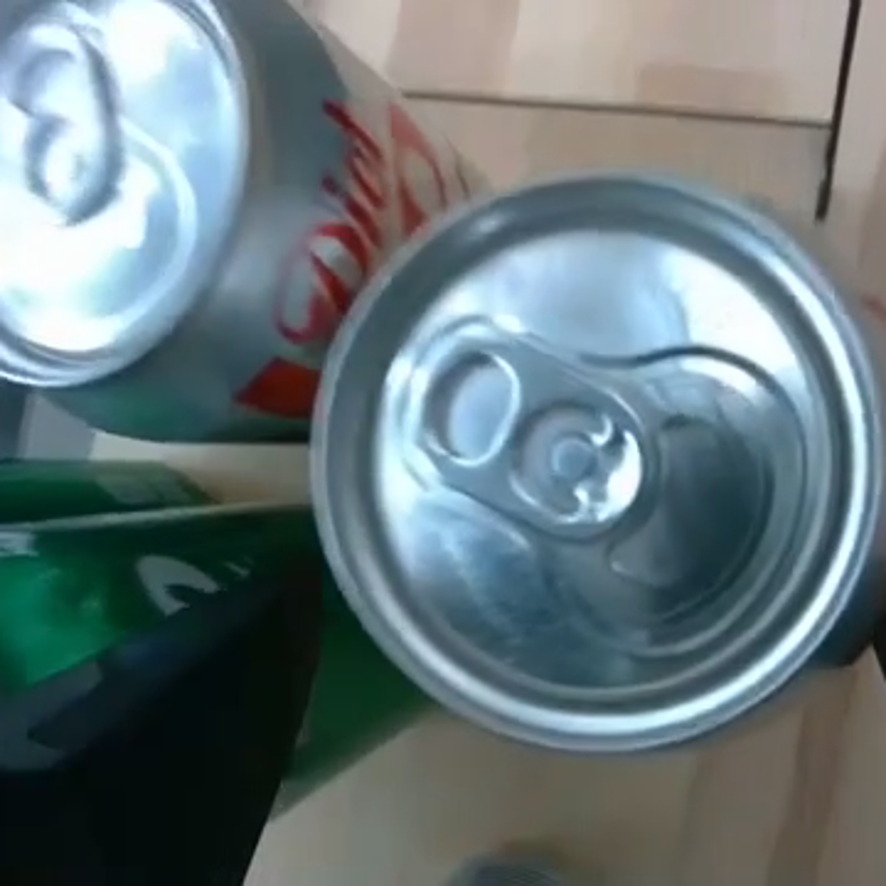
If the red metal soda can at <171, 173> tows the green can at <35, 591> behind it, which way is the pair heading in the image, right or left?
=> right
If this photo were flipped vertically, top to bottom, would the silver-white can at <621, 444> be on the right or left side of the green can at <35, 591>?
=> right
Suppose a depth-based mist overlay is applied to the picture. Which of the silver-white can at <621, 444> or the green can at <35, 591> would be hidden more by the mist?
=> the green can
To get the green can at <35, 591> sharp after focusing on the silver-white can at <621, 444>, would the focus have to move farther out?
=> yes
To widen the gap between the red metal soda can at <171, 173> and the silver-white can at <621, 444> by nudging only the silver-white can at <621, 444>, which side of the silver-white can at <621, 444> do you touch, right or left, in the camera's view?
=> left
